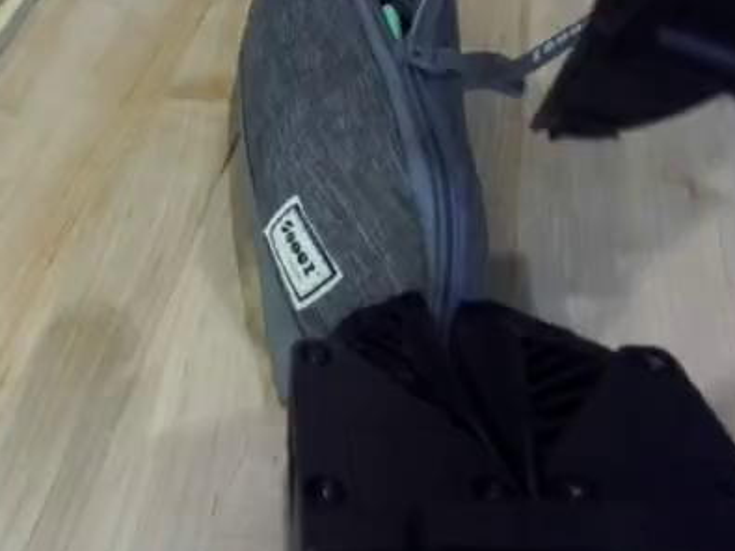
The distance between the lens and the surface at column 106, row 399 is 25 centimeters.
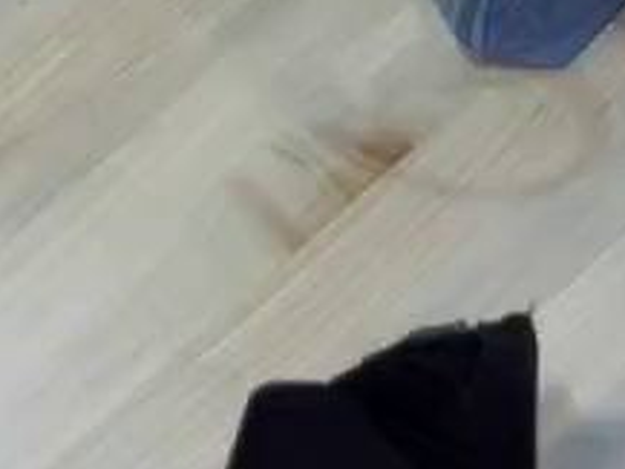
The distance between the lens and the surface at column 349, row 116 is 48 centimeters.
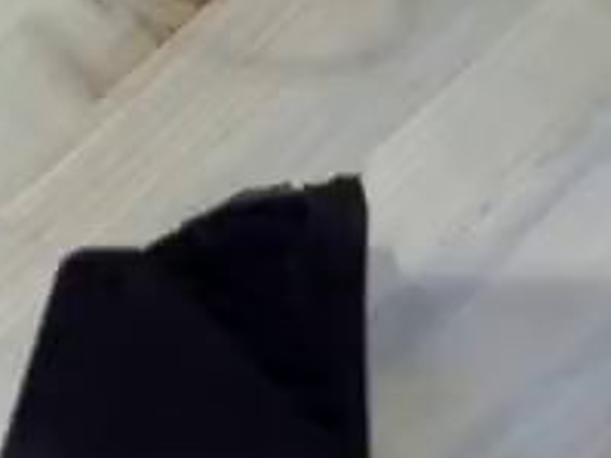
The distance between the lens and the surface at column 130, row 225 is 45 centimeters.
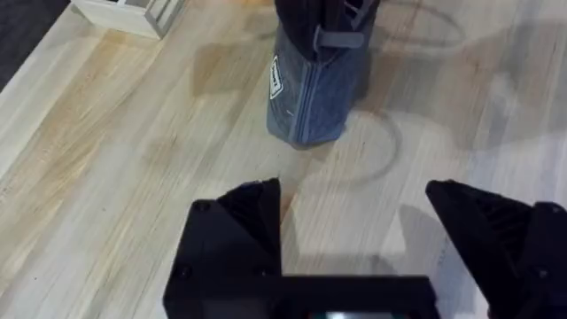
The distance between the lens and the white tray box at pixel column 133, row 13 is 37 centimeters.
